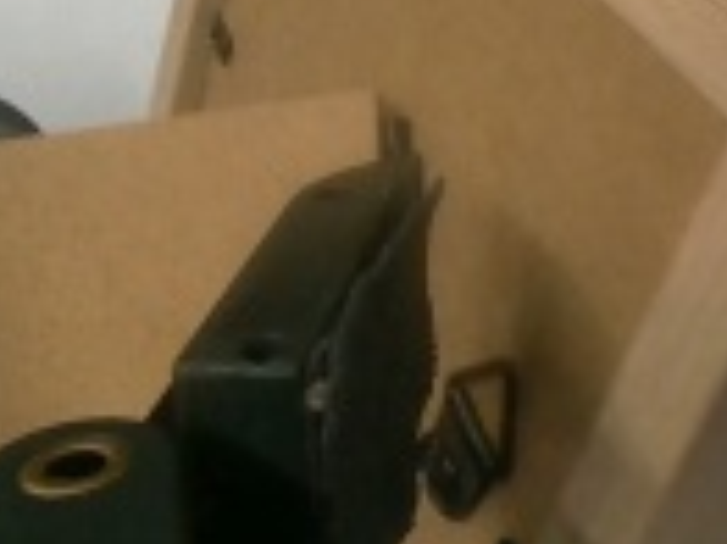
### Quick one: how much further out is the spot at pixel x=258, y=63 than the spot at pixel x=47, y=507?
10.0 centimeters

### Ranking the spot at pixel x=463, y=491 and the spot at pixel x=119, y=435 by distance from the camera, which comes out farther?
the spot at pixel x=463, y=491

### Depth to the spot at pixel x=19, y=235, please.
15.1 centimeters

### Compute the depth of the spot at pixel x=47, y=324 in camera coordinates.
14.9 centimeters

### distance from camera to the spot at pixel x=274, y=480?
7.2 centimeters

